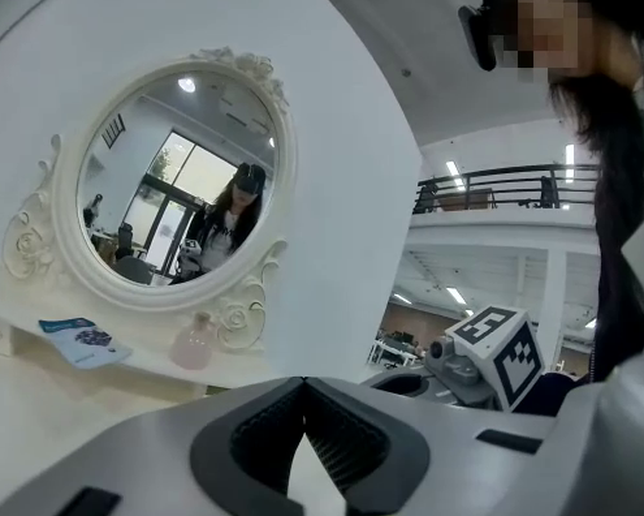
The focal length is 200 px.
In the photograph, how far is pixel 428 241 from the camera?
2.812 m

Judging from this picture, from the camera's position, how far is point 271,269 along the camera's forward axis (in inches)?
19.27

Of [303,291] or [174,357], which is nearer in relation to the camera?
[174,357]

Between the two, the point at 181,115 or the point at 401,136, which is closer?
the point at 181,115

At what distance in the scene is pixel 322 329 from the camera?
637 mm

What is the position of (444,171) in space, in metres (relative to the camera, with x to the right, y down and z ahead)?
(3.297, -2.385, 4.746)

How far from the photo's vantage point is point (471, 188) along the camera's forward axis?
9.320ft

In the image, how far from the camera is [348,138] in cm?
65.7

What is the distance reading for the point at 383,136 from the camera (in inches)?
31.29

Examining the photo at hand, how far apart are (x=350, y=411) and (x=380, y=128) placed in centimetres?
98.7

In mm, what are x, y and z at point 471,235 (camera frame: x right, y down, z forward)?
(2016, -345, 2337)

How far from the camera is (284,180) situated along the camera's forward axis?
504mm

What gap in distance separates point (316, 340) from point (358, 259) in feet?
1.080

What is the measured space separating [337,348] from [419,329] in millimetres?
5883

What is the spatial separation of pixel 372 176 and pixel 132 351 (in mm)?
892

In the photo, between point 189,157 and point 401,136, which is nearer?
point 189,157

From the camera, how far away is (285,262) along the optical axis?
536mm
